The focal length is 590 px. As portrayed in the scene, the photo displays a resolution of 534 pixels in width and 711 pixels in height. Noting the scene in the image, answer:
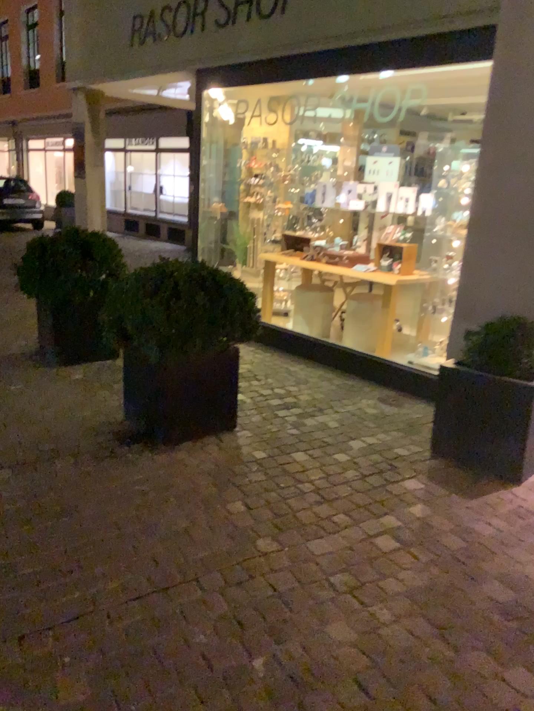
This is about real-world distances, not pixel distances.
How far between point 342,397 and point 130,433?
1.57 m

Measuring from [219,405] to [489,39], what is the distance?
268cm

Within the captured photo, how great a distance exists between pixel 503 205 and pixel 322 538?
2.26 metres

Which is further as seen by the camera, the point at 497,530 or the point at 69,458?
the point at 69,458

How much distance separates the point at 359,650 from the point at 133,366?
1827 mm

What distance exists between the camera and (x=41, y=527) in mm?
2418

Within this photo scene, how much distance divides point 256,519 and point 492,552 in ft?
3.21

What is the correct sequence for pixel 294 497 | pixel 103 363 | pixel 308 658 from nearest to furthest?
pixel 308 658
pixel 294 497
pixel 103 363

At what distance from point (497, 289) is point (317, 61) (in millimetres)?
2205

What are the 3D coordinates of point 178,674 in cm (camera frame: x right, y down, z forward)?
(-26, 96, 172)

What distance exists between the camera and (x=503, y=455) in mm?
2934

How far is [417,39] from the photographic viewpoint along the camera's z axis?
3779 mm

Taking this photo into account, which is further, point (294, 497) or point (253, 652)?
point (294, 497)

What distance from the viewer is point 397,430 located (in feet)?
11.7

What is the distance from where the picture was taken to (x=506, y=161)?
11.2 feet

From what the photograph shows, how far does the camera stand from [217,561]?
225 centimetres

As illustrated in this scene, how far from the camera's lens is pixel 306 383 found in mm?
4402

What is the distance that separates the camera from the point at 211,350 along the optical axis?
311 centimetres

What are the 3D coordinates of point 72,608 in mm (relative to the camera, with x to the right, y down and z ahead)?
(-649, 875, 1965)

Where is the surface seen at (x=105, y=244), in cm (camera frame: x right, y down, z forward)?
(-123, -80, 451)

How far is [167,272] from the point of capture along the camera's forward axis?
10.2 ft

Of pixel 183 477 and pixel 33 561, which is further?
pixel 183 477

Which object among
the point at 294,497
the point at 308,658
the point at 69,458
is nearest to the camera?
the point at 308,658
